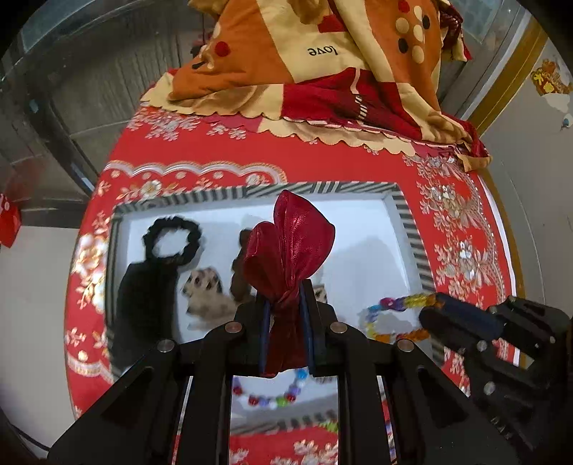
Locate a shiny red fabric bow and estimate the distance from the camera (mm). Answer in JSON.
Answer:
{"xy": [292, 240], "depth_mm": 119}

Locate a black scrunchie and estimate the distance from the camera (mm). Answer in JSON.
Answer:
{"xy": [172, 241], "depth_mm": 212}

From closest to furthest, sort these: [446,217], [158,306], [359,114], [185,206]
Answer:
[158,306] → [185,206] → [446,217] → [359,114]

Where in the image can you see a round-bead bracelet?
(272, 399)

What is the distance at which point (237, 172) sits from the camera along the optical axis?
0.260 m

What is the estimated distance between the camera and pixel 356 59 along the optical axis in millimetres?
297

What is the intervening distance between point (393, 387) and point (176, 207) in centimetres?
23.3

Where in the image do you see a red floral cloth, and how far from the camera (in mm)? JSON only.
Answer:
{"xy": [322, 157], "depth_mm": 289}

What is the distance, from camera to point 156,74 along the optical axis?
1.432 feet

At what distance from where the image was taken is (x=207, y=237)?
0.721 ft

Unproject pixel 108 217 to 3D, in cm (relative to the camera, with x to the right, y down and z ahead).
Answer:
(-21.7, -2.0, 20.9)

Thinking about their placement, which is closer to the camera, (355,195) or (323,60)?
(355,195)

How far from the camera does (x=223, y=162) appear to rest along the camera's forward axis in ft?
0.869

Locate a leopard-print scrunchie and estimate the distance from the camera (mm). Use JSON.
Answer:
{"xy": [206, 290], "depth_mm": 177}

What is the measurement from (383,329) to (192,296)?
0.631 feet

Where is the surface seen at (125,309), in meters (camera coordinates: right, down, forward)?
(-0.129, 0.062, 0.138)

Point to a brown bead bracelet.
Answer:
(239, 272)

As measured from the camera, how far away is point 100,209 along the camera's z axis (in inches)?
8.13

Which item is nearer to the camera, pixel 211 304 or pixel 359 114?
pixel 211 304

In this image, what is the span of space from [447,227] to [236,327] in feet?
1.126

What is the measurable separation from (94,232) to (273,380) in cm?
26.0

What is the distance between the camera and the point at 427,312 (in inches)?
4.37

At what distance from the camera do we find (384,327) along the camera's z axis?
0.205 m
